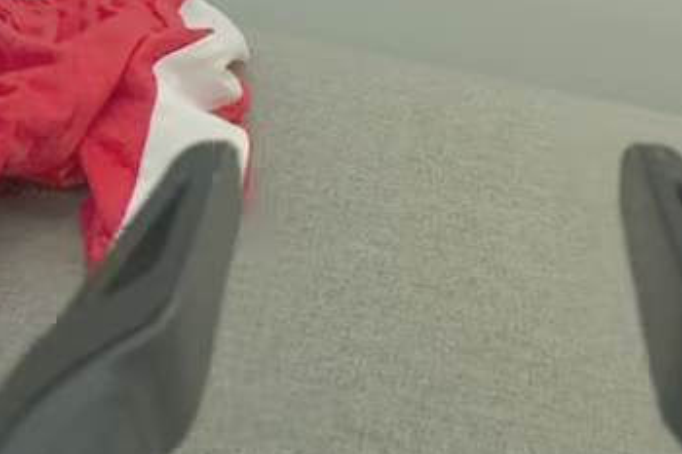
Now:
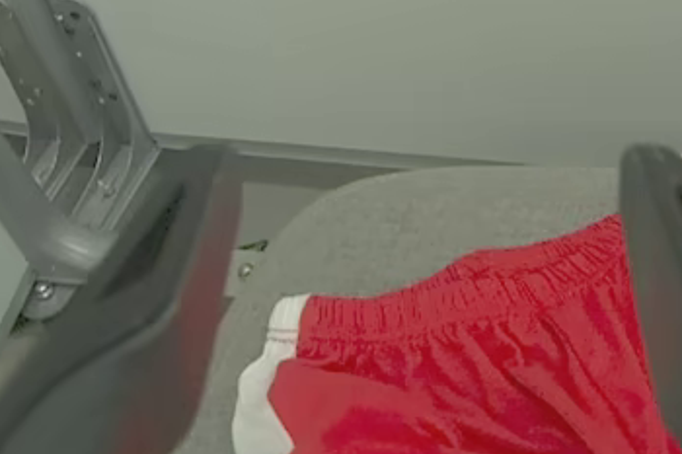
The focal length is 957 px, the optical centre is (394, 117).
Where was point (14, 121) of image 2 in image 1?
out of view
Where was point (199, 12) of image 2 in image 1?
out of view
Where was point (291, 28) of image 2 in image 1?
out of view
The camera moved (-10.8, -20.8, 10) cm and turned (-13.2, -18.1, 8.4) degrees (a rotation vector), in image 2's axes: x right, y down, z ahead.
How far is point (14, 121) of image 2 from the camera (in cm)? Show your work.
Same point in image 1: out of view, so can't triangulate
Depth ~ 90.2 cm
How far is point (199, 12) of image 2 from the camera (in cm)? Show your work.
Same point in image 1: out of view, so can't triangulate
Depth ~ 78.6 cm
